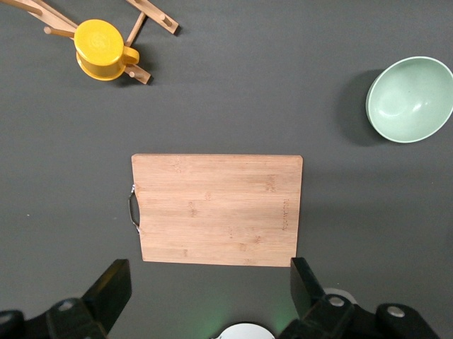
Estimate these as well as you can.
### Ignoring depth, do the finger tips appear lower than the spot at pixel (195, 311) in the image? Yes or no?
no

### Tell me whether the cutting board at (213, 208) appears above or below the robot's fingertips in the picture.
above

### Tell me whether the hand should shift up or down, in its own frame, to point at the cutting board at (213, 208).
down

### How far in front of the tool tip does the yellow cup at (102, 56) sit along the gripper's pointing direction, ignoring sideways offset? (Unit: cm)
25.4cm

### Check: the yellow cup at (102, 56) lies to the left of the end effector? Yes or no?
yes

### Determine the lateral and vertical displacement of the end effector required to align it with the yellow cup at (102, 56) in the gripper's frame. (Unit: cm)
left by 17.4cm, then up by 21.2cm

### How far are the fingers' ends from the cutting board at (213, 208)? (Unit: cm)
39.0cm

